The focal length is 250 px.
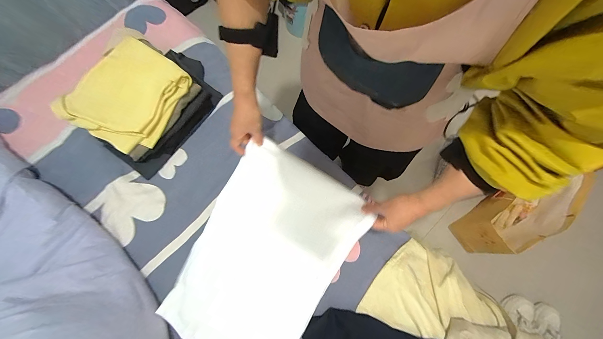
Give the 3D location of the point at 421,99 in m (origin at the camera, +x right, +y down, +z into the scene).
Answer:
(0.219, -0.128, 0.464)

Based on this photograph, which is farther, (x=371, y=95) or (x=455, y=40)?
(x=371, y=95)

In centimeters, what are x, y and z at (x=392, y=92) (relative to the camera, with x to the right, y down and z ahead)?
(16.9, -14.3, 47.1)

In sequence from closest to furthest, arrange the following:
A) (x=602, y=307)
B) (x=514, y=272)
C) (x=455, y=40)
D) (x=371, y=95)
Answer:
(x=455, y=40), (x=371, y=95), (x=602, y=307), (x=514, y=272)

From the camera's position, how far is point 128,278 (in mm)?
600

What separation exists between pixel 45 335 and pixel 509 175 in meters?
0.773

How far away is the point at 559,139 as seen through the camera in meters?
0.268

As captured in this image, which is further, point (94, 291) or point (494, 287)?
point (494, 287)

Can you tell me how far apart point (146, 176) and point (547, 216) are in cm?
145.2

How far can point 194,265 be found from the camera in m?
0.626

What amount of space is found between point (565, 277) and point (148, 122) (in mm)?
2028

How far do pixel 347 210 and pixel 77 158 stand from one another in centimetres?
75.0

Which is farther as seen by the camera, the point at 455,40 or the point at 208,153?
the point at 208,153

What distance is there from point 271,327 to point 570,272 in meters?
1.679

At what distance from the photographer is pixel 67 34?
106.2 cm

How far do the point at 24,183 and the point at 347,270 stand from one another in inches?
33.13

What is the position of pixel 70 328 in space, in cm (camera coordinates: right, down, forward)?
(-42.7, 29.3, 47.0)

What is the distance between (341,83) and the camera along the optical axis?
0.587m

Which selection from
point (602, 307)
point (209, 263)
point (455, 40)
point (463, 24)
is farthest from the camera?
point (602, 307)

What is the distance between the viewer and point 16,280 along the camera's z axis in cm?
52.8

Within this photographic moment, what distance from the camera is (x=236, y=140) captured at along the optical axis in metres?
0.509

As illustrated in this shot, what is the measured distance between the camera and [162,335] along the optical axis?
1.893 feet

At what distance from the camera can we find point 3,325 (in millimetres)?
462
